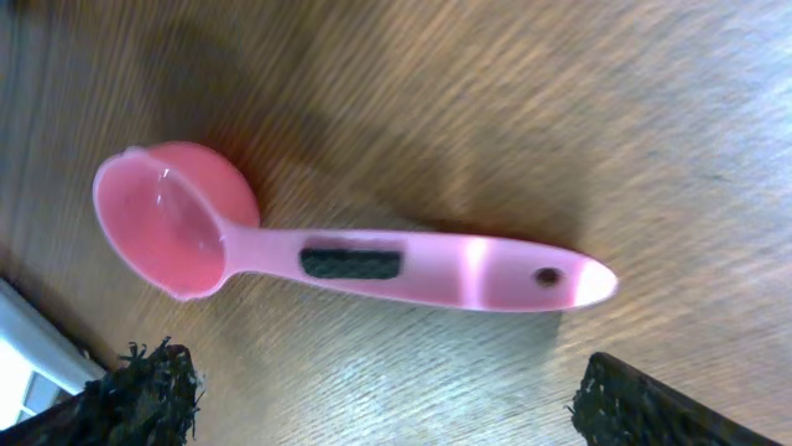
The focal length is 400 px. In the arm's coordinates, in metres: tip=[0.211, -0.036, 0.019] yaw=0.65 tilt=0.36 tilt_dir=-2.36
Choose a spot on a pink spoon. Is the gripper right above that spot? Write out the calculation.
Pink spoon: at (175, 200)
Where the gripper would land: (429, 295)
Error right in the image ≈ -0.083 m
Error up in the image ≈ 0.022 m
Image right, in the arm's axes = (cos(yaw), sin(yaw)) = (cos(0.65), sin(0.65)) = (0.796, 0.605)
Image up, in the arm's axes = (-sin(yaw), cos(yaw)) = (-0.605, 0.796)
Move = error right * image right + error up * image up = -0.083 * (0.796, 0.605) + 0.022 * (-0.605, 0.796) = (-0.079, -0.033) m
Target = tip + move = (0.211, -0.036) + (-0.079, -0.033) = (0.132, -0.069) m
Distance to move = sqrt((-0.079)^2 + (-0.033)^2) = 0.086 m
Lined up (within 0.02 m)? 0.086 >= 0.02, so no
